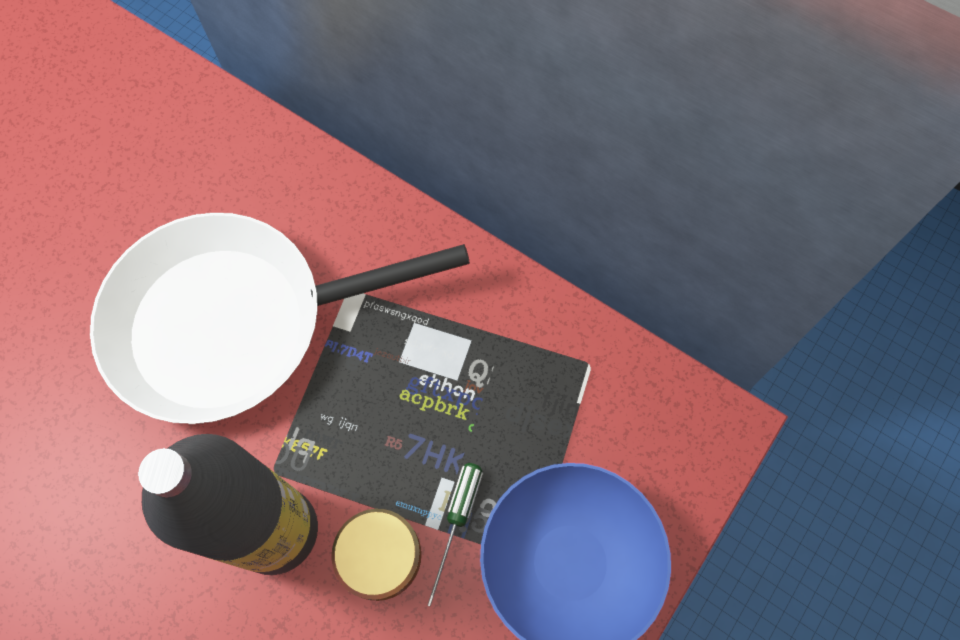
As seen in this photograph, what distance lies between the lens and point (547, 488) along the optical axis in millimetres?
829

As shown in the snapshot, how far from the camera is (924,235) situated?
1955mm

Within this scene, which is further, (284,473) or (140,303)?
(140,303)

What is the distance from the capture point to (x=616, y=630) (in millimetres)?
779

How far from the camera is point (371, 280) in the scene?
0.887m

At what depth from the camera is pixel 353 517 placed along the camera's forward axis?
820mm

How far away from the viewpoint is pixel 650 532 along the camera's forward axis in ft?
2.631

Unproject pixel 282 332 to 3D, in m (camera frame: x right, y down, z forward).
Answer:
(-0.218, 0.014, 0.922)

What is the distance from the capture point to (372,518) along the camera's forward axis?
0.817 m

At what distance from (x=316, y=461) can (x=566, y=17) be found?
23.28 inches

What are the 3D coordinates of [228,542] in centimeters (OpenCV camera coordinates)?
(-18.8, 16.6, 62.5)

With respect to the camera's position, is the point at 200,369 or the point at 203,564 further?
the point at 200,369

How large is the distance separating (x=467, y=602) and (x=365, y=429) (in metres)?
0.204

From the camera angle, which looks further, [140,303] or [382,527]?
[140,303]

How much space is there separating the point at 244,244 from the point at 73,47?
385 millimetres

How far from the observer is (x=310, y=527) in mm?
814

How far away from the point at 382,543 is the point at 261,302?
307 millimetres
